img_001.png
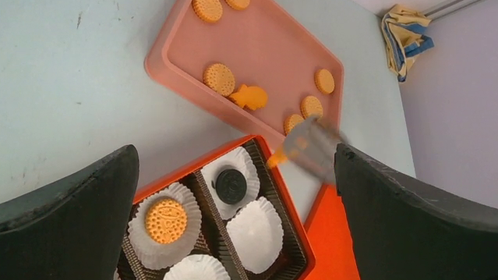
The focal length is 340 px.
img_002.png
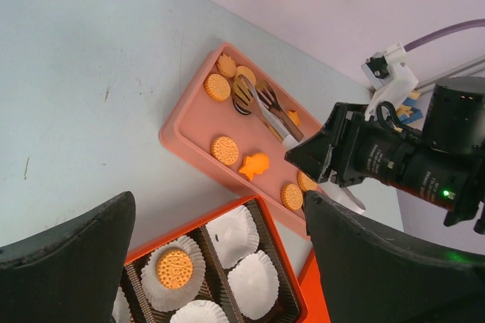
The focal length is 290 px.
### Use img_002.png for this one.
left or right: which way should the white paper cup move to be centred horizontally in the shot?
right

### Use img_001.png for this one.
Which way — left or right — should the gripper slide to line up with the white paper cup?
left

